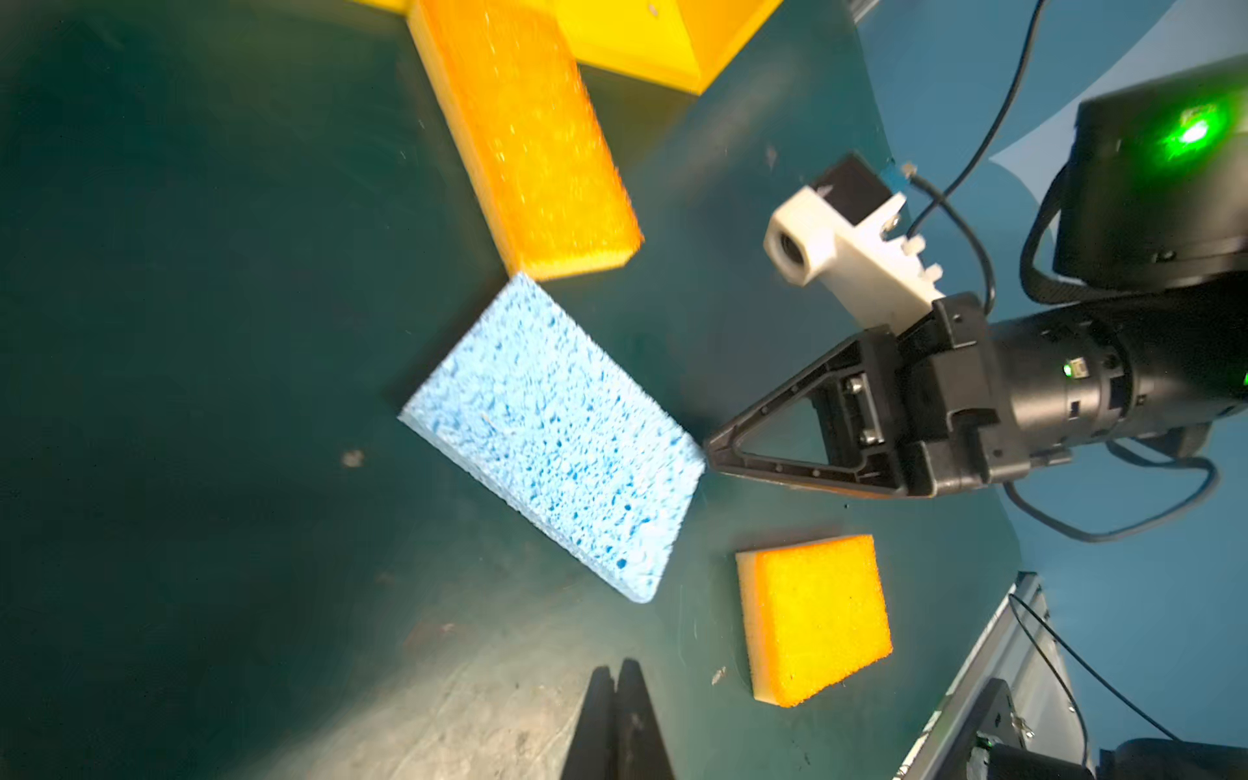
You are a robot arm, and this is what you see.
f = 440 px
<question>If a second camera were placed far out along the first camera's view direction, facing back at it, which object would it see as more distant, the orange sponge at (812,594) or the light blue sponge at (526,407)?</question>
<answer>the light blue sponge</answer>
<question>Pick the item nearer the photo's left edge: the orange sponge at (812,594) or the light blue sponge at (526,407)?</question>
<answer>the light blue sponge</answer>
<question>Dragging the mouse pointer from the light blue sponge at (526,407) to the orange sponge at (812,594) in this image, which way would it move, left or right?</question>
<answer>right</answer>
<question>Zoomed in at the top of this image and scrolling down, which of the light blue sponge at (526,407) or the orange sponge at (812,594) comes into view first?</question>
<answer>the light blue sponge</answer>
